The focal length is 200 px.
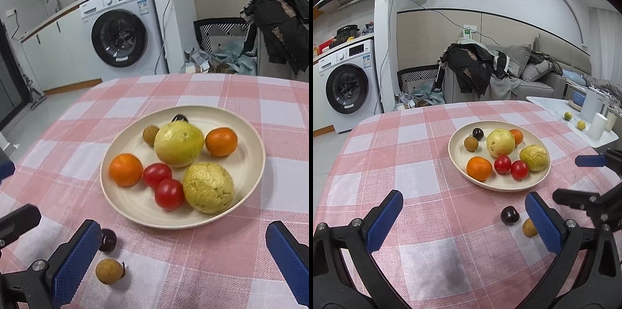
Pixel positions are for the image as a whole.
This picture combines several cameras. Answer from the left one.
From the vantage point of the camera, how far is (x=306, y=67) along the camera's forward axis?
710mm

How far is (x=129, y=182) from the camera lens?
9.08 inches

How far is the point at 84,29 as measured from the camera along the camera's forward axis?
51.69 inches

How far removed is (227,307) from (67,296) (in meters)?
0.13

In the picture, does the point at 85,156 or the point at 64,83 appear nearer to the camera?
the point at 85,156

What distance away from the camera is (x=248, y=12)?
0.78 meters

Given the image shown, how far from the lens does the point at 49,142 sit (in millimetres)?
394

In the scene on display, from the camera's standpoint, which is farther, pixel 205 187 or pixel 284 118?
pixel 284 118

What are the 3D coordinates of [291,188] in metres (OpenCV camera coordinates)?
(0.150, 0.037, 0.181)

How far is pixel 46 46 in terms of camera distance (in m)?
1.67

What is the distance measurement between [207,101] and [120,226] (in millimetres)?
260

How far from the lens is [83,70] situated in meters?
1.74

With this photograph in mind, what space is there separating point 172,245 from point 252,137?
6.15 inches

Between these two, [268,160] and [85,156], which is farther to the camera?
[85,156]

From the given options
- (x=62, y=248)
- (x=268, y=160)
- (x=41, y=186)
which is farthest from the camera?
(x=41, y=186)

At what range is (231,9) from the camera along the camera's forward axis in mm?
1258

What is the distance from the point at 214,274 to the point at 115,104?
379mm

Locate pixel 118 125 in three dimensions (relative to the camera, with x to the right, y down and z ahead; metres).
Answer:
(-0.066, -0.053, 0.359)

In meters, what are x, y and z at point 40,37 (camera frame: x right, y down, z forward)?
(-1.257, -1.248, 1.601)

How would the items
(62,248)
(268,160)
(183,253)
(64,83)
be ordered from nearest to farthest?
(62,248) → (183,253) → (268,160) → (64,83)

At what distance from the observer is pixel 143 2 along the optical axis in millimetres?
1034

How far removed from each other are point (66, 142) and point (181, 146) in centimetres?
26.1

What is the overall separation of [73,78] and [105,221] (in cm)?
202.8
